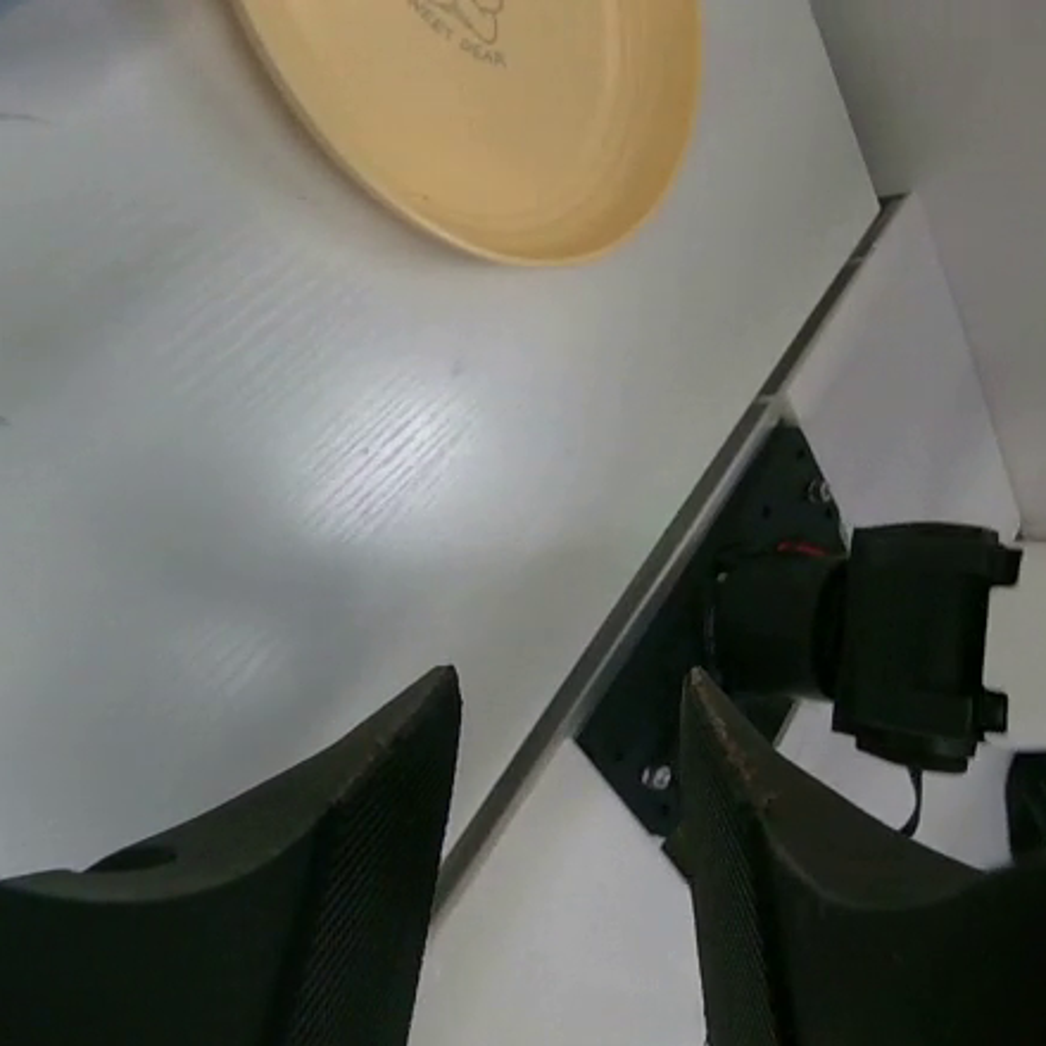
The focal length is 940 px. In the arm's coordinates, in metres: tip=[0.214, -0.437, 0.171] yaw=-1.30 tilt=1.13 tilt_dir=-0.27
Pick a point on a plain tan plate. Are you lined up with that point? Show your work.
Plain tan plate: pixel (514, 124)
Going straight down, the gripper lands at: (176, 640)
Offset right in the image ≈ 0.107 m
Offset up in the image ≈ 0.175 m
Image right, in the arm's axes = (cos(yaw), sin(yaw)) = (cos(-1.30), sin(-1.30)) = (0.267, -0.964)
Image up, in the arm's axes = (-sin(yaw), cos(yaw)) = (0.964, 0.267)
Move = offset right · image right + offset up · image up = 0.107 · (0.267, -0.964) + 0.175 · (0.964, 0.267) = (0.197, -0.056) m
Target = tip + move = (0.214, -0.437) + (0.197, -0.056) = (0.411, -0.493) m
Length of the move = √(0.197² + (-0.056)²) = 0.205 m
Lined up (within 0.02 m)? 0.205 ≥ 0.02, so no
